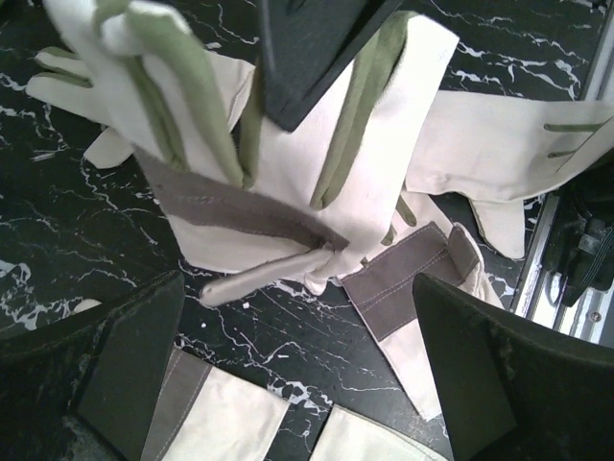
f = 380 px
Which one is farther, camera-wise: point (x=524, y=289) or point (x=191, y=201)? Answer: Point (x=524, y=289)
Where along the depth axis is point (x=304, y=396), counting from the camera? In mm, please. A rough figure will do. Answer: 381 millimeters
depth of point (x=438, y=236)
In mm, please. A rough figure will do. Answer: 402 millimeters
